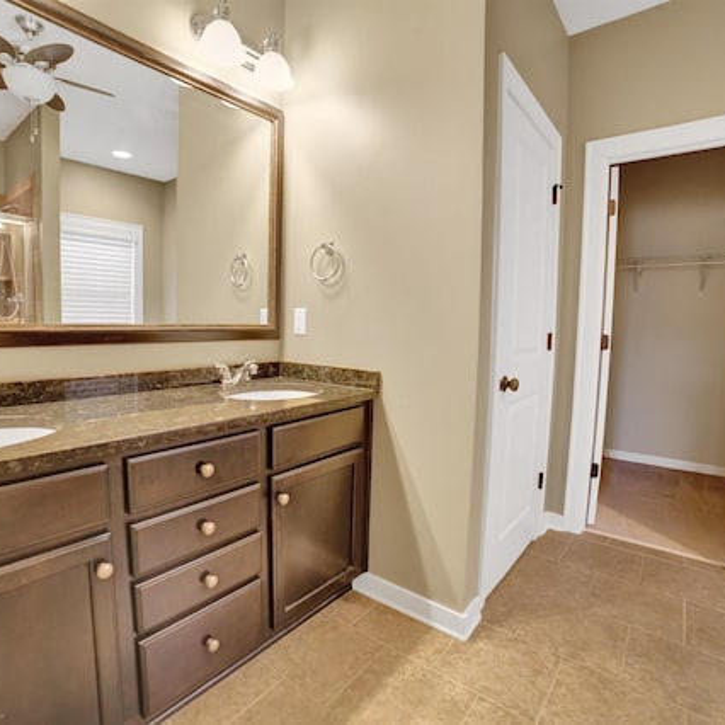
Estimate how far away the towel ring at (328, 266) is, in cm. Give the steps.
Edges: (326, 241), (326, 286)
True size ≈ 19.4 cm
Size in pixels = 286 − 241 = 45 px
Focal length ≈ 450 px
Distance from the camera = focal length × true size ÷ size in pixels = 450 × 19.4 ÷ 45 = 194.0 cm
